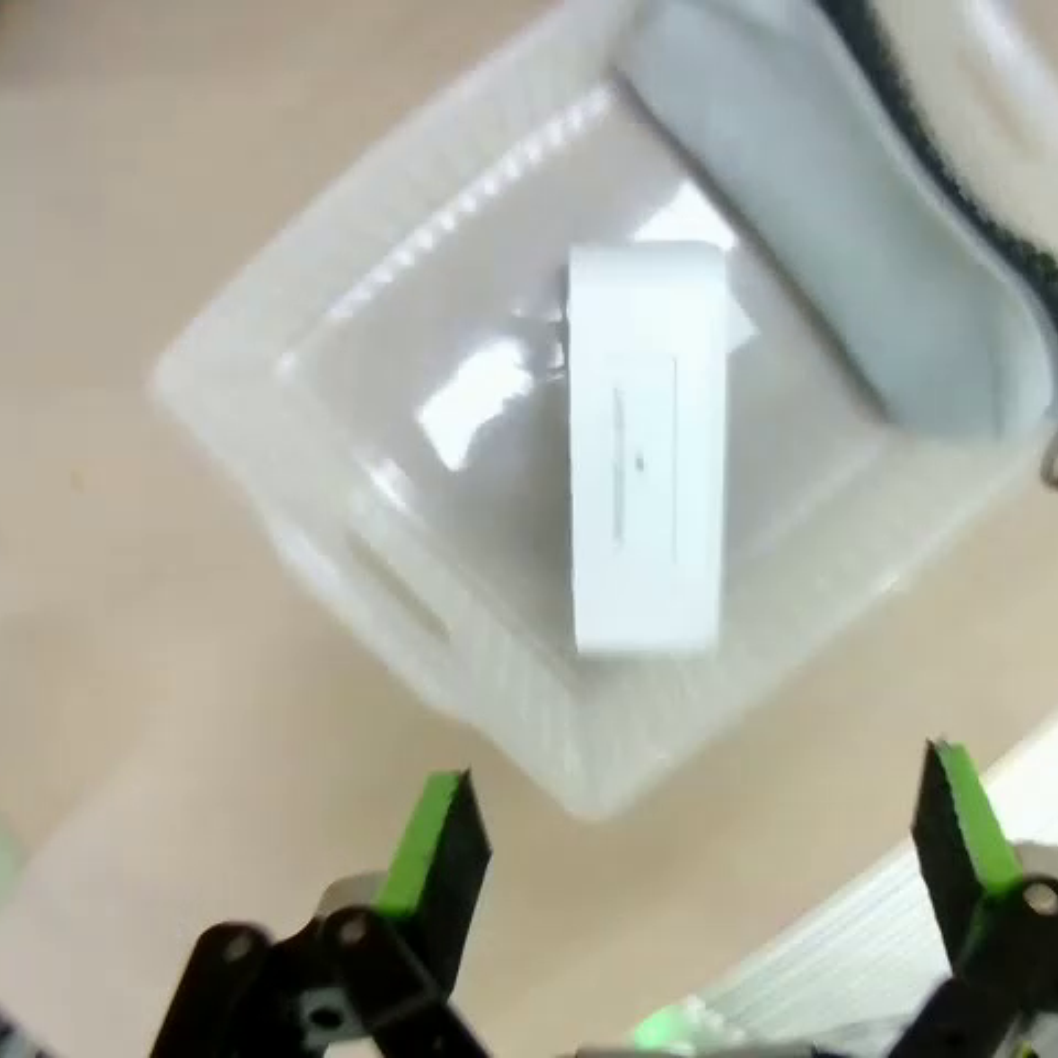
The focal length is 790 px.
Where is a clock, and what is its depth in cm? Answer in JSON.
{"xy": [646, 439], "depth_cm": 23.1}
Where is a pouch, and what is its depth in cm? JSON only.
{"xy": [854, 241], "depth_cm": 24.5}
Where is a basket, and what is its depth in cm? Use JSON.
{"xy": [261, 417], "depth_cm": 25.2}
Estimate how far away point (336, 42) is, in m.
0.249
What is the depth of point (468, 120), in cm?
21.7
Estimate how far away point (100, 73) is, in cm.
23.2
